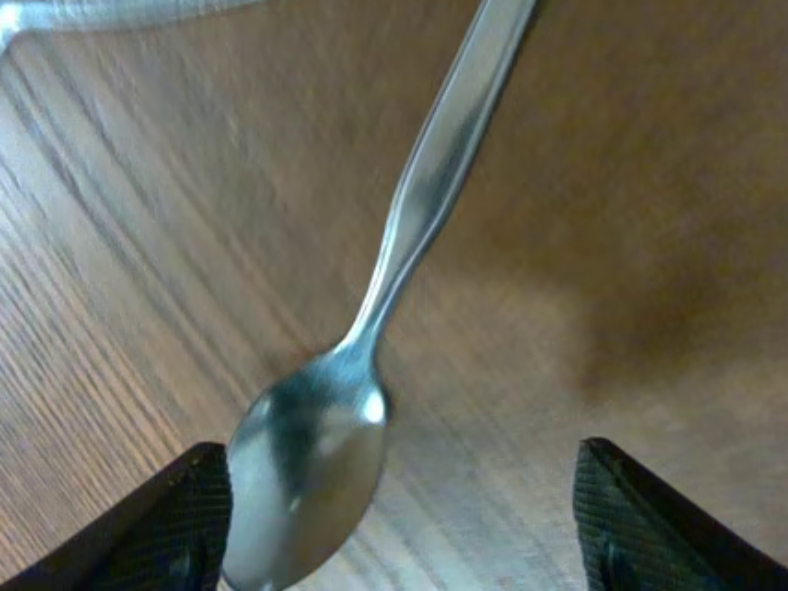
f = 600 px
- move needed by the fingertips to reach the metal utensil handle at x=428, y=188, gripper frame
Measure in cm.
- 0.4 centimeters right, 3.6 centimeters up, 3.3 centimeters forward
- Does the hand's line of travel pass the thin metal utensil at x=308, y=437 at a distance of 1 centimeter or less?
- no
